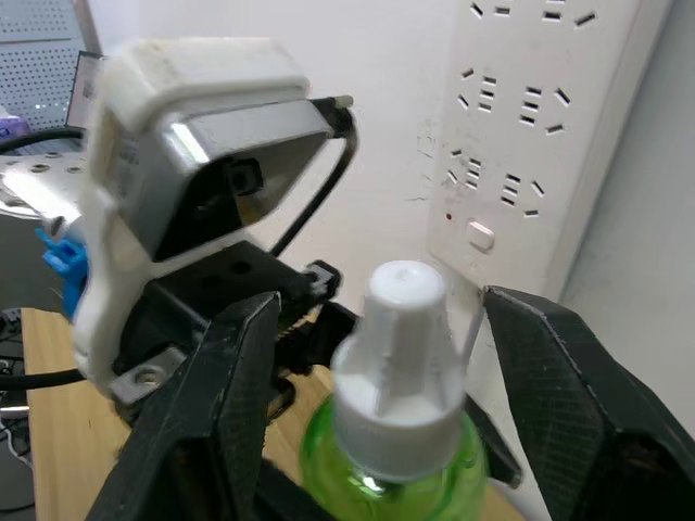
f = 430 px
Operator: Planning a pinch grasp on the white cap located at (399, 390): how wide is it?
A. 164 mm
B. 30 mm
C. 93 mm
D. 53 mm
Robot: B
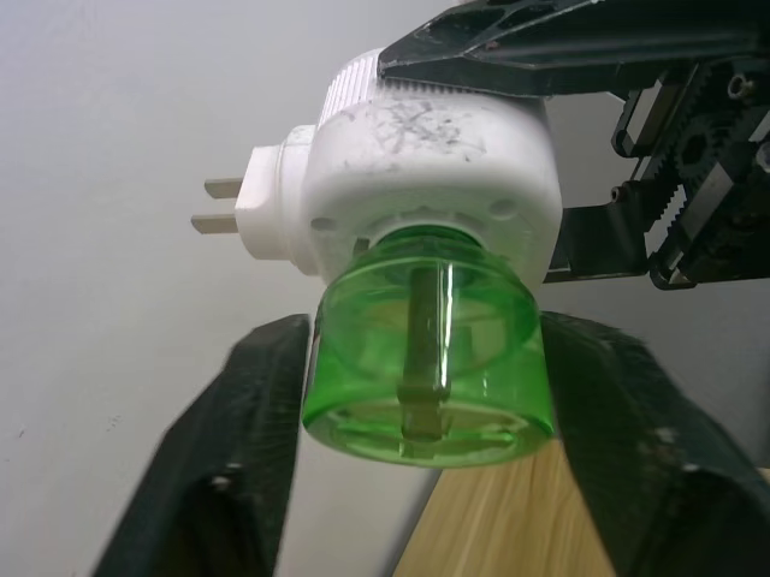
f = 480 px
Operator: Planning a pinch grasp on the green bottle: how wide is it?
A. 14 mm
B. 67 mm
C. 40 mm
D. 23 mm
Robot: C
